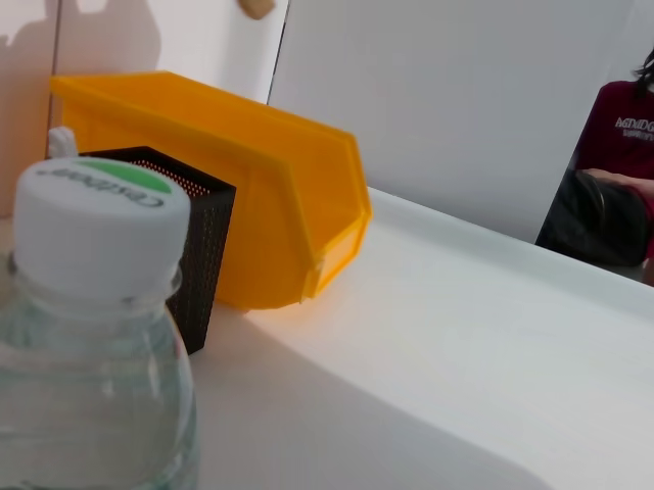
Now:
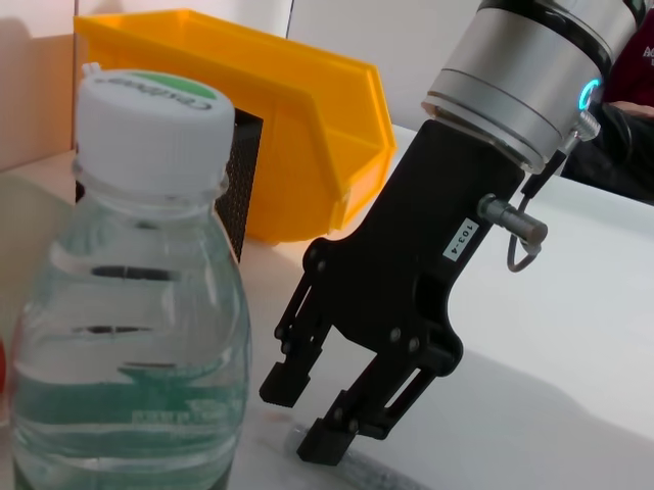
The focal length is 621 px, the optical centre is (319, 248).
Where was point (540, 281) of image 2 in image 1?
[515, 355]
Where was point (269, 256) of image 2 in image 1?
[239, 325]
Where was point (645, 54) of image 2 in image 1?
[617, 124]
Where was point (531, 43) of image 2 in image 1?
moved
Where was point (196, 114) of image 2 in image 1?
[146, 212]
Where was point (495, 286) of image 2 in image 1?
[470, 360]
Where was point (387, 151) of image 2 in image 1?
[363, 218]
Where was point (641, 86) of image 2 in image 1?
[613, 155]
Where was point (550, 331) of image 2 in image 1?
[526, 410]
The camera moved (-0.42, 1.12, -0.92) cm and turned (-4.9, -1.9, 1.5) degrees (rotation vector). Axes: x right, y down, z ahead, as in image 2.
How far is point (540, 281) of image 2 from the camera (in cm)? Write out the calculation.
Match in image 1: (515, 355)
Lens distortion: small
Corrected for the turn = (515, 355) rotated by (4.9, 1.9, -1.5) degrees = (538, 296)
Shift in y = 296 - 281 = 15 px
Pixels from centre = 296 - 248 = 48 px
Depth = (focal length * move down - pixels from centre * move ahead) / shift = (621 * 1.12 - 48 * (-0.92)) / 15 = (695.52 - (-44.16)) / 15 = 739.68 / 15 = 49.3 cm
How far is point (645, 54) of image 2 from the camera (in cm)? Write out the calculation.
Match in image 1: (617, 124)
Lens distortion: small
Corrected for the turn = (617, 124) rotated by (4.9, 1.9, -1.5) degrees = (645, 57)
Shift in y = 57 - 54 = 3 px, too small to triangulate
Depth by eye ~ 209.8 cm
